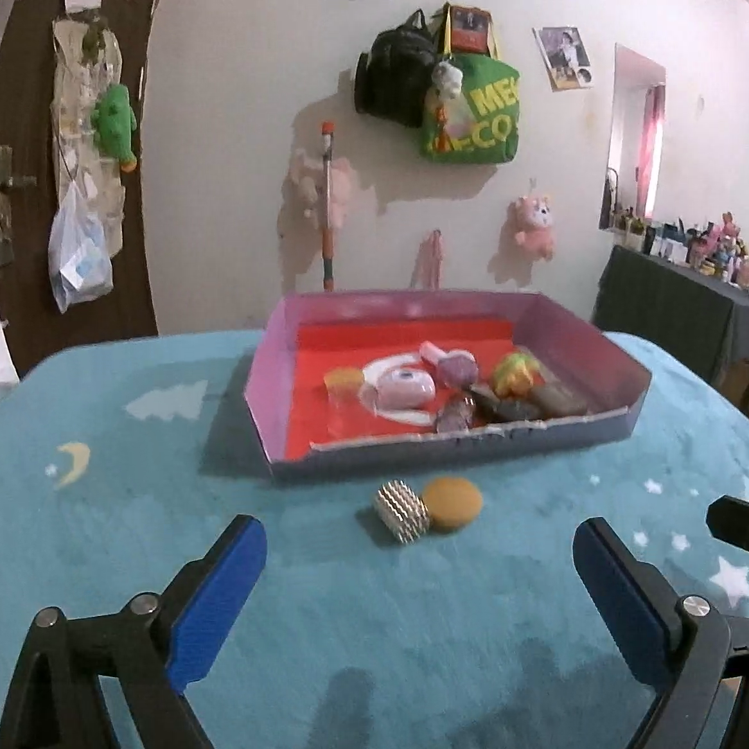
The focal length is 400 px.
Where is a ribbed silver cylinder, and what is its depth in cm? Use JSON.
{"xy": [399, 511], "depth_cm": 22.3}
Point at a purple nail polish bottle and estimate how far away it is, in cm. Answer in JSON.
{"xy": [453, 368], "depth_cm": 38.4}
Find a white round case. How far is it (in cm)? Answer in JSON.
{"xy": [405, 389], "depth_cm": 33.7}
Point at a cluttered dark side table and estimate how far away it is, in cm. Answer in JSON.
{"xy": [710, 308], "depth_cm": 97.1}
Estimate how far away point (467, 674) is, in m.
0.16
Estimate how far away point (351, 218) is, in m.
1.22
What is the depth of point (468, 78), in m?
0.86
